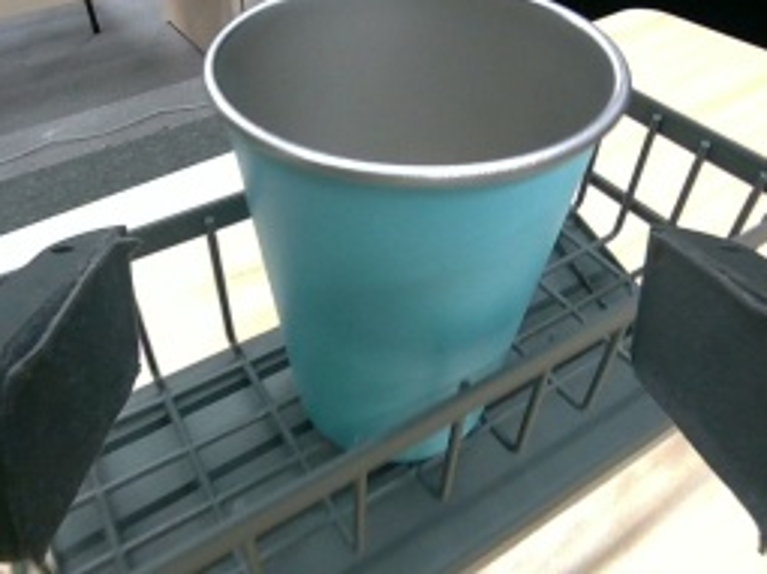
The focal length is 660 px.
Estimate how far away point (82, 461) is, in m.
0.08
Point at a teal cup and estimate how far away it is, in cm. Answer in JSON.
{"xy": [419, 94], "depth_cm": 18.2}
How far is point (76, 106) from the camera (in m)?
1.71
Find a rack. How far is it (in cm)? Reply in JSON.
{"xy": [221, 491], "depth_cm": 20.1}
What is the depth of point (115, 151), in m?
1.55
